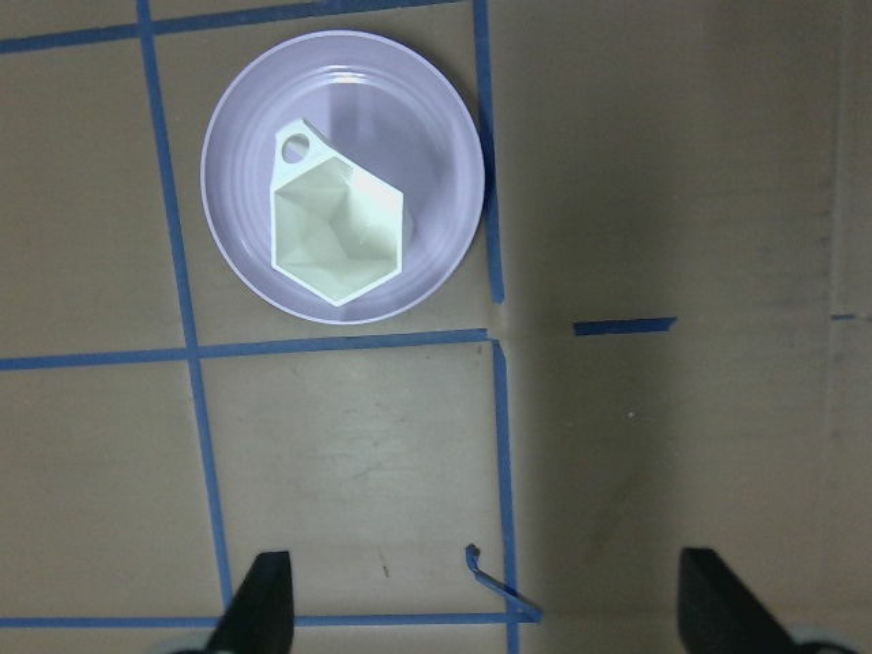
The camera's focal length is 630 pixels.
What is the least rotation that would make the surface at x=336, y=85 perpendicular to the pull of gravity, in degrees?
10
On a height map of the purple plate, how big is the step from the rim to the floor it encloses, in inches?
0.8
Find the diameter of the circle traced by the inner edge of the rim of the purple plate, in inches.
7.5
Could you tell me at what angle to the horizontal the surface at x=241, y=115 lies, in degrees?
33
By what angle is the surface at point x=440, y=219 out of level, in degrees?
18
